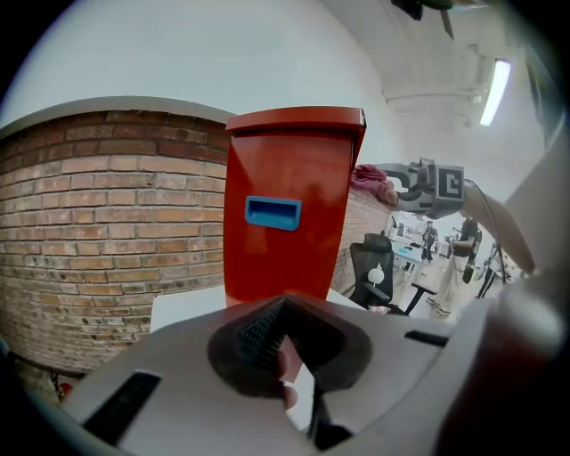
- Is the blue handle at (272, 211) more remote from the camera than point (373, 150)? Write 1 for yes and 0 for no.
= 0
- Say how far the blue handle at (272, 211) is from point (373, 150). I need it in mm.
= 1375
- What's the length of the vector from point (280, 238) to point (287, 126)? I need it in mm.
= 140
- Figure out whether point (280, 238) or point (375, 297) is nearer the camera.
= point (280, 238)
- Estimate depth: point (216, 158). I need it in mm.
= 457
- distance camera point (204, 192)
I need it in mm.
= 463
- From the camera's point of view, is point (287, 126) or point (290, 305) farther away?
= point (287, 126)
